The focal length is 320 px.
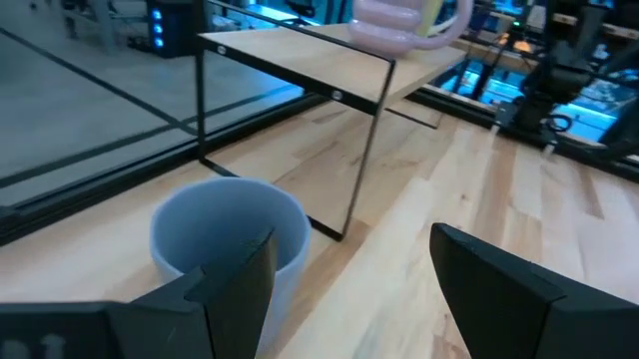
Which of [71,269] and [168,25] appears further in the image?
[168,25]

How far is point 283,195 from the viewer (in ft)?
0.707

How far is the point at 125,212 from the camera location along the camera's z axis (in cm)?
30.6

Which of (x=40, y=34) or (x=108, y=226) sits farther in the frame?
(x=40, y=34)

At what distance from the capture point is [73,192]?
0.290 meters

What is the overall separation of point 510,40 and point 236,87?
212.6cm

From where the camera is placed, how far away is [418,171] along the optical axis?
0.483 meters

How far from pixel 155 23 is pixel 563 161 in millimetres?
3351

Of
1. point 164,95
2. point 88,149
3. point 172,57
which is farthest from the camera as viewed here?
point 172,57

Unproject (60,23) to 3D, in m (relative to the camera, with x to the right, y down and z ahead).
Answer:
(-2.638, -1.606, 3.218)

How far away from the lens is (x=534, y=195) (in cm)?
48.7

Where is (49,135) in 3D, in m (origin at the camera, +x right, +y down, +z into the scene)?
(-1.555, -0.273, 1.818)

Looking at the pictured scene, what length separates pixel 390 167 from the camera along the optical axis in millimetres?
476

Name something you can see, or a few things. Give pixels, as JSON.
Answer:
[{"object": "black shelf leg", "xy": [365, 151]}]

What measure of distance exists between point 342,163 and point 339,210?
11.0 cm

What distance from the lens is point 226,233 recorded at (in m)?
0.233

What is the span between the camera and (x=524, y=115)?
2.155 feet

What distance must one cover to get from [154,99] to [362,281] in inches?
101.66
